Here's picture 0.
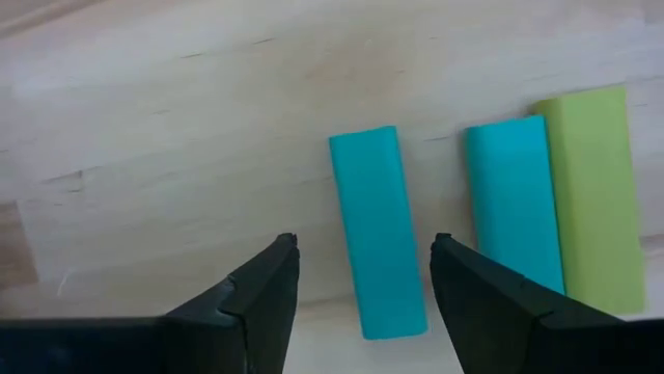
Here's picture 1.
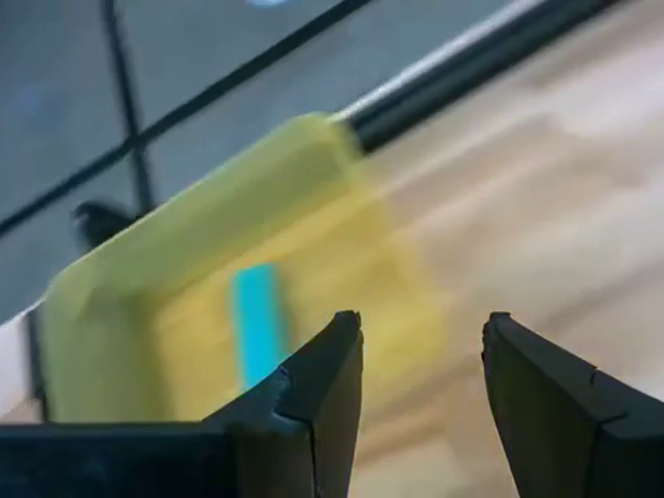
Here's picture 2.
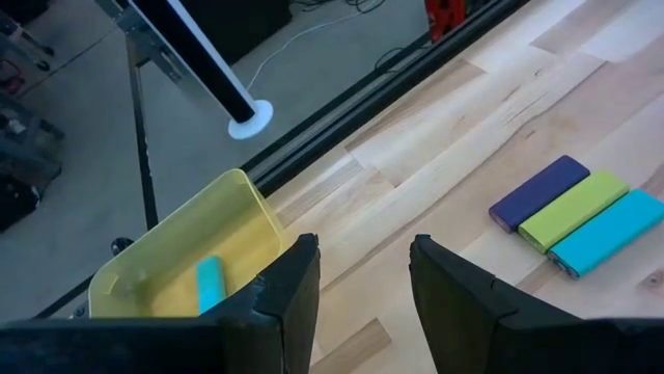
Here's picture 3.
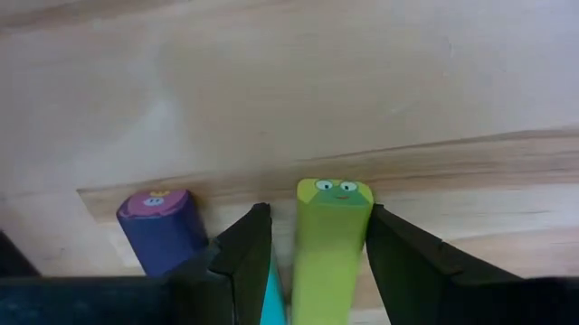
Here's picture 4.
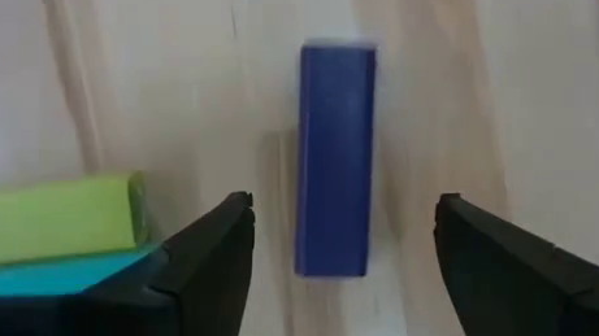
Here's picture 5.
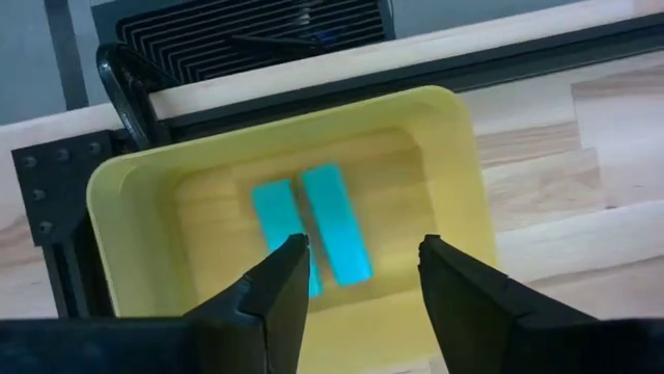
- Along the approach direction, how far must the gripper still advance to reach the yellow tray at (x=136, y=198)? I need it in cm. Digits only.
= 8.0
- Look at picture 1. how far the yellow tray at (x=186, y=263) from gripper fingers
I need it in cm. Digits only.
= 21.0
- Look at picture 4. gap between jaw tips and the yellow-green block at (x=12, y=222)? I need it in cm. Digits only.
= 10.5
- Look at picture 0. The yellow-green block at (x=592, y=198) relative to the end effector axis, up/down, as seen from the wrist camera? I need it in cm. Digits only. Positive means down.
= -1.5
